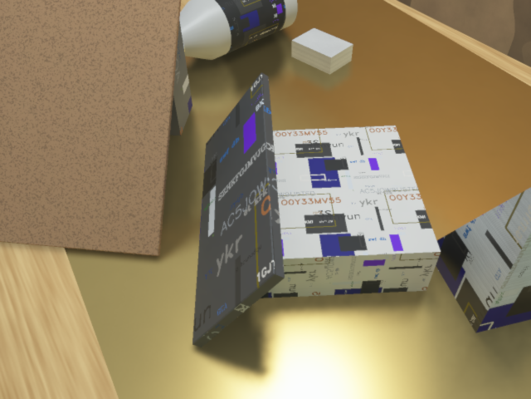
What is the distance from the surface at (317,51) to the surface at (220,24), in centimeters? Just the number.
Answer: 8.8
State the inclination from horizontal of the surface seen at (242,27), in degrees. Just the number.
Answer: 81
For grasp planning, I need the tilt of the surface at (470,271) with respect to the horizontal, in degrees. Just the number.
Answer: 90
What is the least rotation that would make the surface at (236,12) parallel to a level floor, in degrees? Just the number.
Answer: 52
